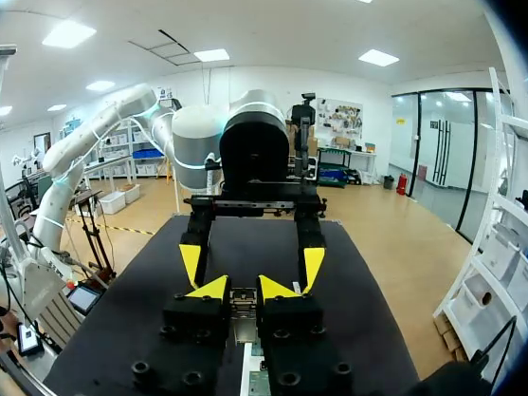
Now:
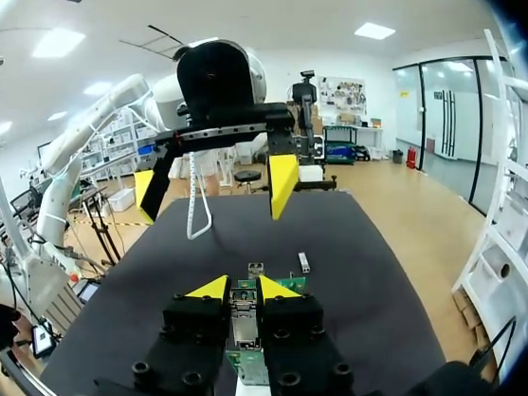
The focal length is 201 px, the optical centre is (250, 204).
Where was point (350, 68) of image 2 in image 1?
[349, 92]
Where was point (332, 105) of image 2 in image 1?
[328, 128]
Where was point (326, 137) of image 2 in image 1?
[320, 159]
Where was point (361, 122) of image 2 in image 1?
[355, 147]
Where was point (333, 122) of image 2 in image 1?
[328, 144]
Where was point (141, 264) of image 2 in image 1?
[141, 277]
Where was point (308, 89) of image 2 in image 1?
[307, 112]
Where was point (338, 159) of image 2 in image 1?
[330, 181]
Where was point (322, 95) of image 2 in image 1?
[320, 117]
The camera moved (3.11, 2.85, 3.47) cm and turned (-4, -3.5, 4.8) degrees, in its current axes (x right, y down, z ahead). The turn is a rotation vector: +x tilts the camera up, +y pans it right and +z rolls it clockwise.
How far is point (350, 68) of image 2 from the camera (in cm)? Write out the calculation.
Same point in image 1: (349, 92)
Lens distortion: too large to triangulate
Depth ≈ 330.5 cm
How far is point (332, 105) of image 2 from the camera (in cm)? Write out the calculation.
Same point in image 1: (328, 128)
Lens distortion: too large to triangulate
Depth ≈ 375.9 cm
